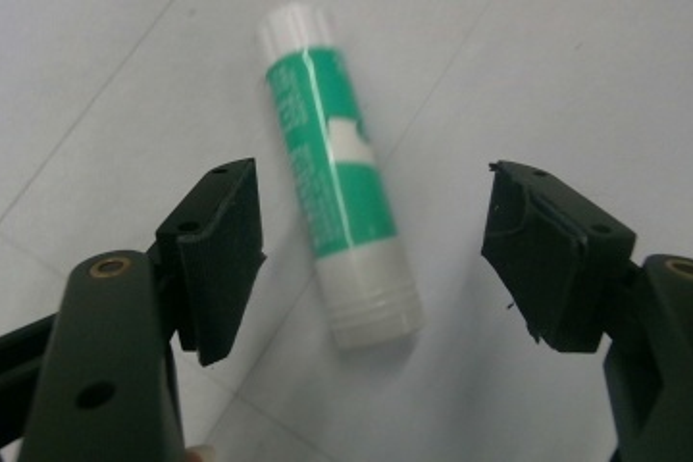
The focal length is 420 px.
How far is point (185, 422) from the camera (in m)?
0.123
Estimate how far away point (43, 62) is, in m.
0.137
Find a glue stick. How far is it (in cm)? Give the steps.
Position in the image: (362, 266)
Endpoints: (296, 183), (377, 162)
Size in pixels = sqrt((377 - 296)**2 + (183 - 162)**2) = 84 px
Real size ~ 2.3 cm
Distance = focal length * real size / size in pixels = 420 * 2.3 / 84 = 11.5 cm
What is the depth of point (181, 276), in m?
0.079
